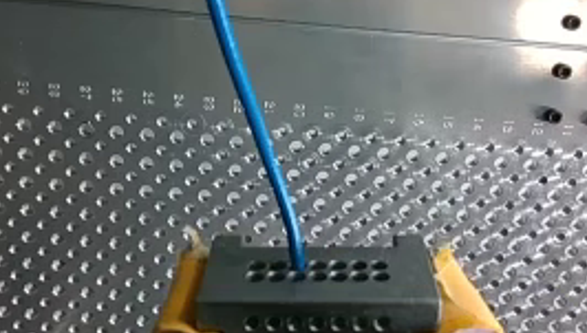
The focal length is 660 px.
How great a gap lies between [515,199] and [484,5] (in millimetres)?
134

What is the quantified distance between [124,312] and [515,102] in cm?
31.0

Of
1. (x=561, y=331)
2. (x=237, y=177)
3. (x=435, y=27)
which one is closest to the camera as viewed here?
(x=435, y=27)

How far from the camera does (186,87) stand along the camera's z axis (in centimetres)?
43.6

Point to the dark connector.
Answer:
(318,301)

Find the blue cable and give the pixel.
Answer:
[243,84]

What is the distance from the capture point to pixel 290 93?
1.431 ft

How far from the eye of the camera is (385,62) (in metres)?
0.43

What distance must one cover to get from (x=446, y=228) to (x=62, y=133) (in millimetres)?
270

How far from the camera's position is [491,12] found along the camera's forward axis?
0.42m

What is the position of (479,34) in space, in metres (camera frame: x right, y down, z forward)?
(0.119, -0.084, 0.424)

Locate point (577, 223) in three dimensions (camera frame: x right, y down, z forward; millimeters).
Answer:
(199, 40, 463)

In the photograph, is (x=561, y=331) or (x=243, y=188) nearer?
(x=243, y=188)

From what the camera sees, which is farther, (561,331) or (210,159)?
(561,331)

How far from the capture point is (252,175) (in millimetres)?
452

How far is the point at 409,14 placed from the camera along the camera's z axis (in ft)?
1.38

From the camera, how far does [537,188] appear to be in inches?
17.85

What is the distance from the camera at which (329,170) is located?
1.480 ft
